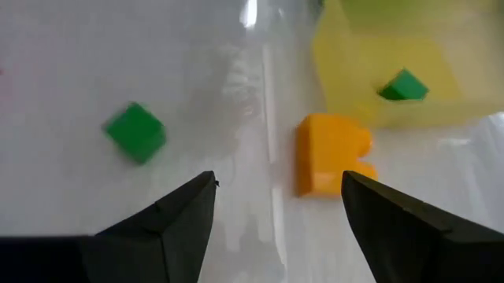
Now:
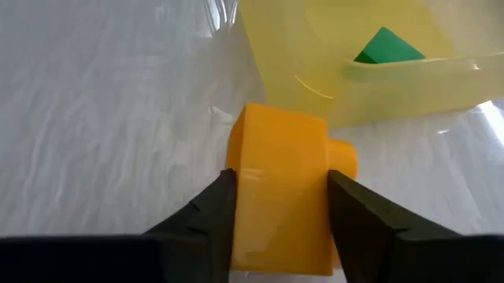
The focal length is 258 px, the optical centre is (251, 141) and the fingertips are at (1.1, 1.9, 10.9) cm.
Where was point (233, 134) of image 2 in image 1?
[299, 135]
